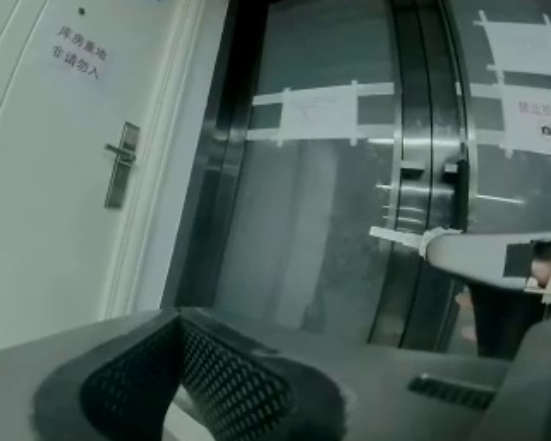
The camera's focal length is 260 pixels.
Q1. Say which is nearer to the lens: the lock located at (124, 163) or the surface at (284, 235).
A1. Closer: the lock located at (124, 163)

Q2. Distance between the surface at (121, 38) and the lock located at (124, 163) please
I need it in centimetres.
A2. It's about 48.9 cm.

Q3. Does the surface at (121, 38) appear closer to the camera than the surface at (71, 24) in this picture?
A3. no

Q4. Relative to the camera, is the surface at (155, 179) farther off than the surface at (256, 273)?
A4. no

